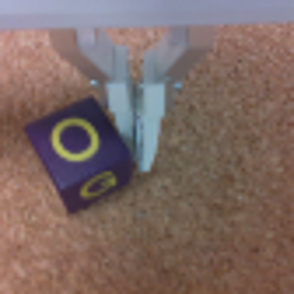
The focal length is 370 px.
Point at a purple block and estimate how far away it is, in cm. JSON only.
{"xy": [85, 155], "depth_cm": 14.5}
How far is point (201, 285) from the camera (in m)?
0.167
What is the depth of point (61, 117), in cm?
15.1
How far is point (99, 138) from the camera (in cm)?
14.8
